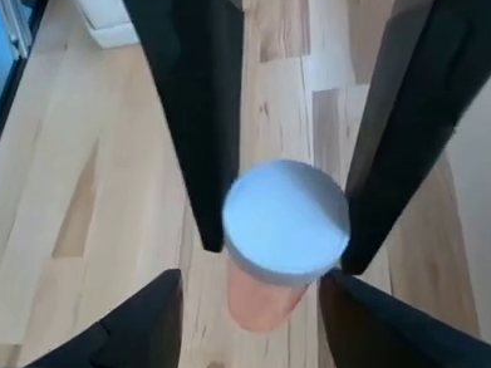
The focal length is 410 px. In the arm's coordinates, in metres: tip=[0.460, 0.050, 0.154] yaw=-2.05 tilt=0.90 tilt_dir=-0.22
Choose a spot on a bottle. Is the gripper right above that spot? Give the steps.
Bottle: pixel (284, 209)
Spot straight below the gripper: (258, 284)
Gap right in the picture ≈ 0.012 m
Gap up in the picture ≈ 0.002 m
Picture right, in the arm's axes = (cos(yaw), sin(yaw)) = (cos(-2.05), sin(-2.05)) = (-0.461, -0.887)
Picture up, in the arm's axes = (-sin(yaw), cos(yaw)) = (0.887, -0.461)
Move = gap right × picture right + gap up × picture up = 0.012 × (-0.461, -0.887) + 0.002 × (0.887, -0.461) = (-0.004, -0.012) m
Target = tip + move = (0.460, 0.050) + (-0.004, -0.012) = (0.456, 0.038) m
Distance to move = √((-0.004)² + (-0.012)²) = 0.013 m
Lined up (within 0.02 m)? 0.013 < 0.02, so yes
